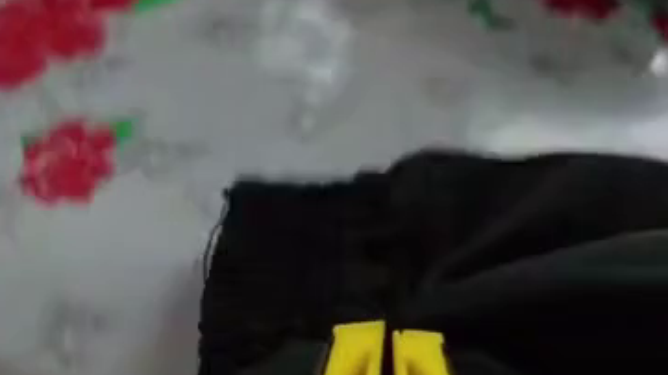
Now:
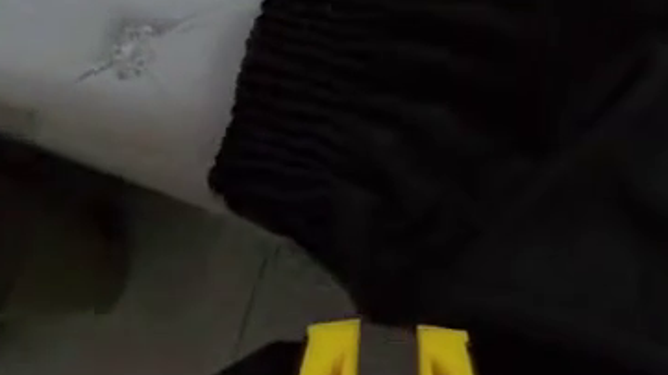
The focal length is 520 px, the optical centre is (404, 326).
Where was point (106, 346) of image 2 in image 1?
out of view
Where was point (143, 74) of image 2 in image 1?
[86, 370]
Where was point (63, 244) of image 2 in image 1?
out of view
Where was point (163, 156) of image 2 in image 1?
out of view
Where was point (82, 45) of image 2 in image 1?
[22, 327]
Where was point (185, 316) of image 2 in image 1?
out of view
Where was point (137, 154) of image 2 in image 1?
out of view
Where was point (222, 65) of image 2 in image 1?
[162, 371]
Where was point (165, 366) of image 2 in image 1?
out of view
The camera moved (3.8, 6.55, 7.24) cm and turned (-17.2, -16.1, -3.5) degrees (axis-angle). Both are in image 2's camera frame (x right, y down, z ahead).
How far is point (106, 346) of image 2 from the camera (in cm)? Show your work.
Match in image 1: out of view, so can't triangulate
Estimated depth: about 110.1 cm
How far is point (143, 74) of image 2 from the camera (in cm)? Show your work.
Match in image 1: (86, 370)
Lens distortion: too large to triangulate
Estimated depth: about 25.0 cm
